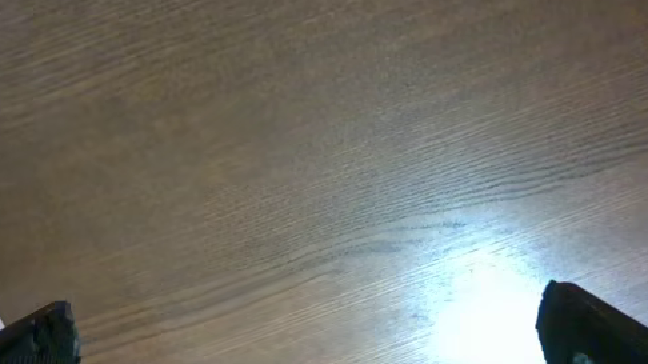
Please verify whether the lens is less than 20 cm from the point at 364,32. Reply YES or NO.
NO

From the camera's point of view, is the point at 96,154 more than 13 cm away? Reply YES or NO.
YES

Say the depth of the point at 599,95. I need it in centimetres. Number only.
31.7

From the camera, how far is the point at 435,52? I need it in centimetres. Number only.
29.1

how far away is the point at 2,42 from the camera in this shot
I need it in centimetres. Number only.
24.3

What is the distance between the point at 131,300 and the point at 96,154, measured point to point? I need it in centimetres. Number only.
10.5

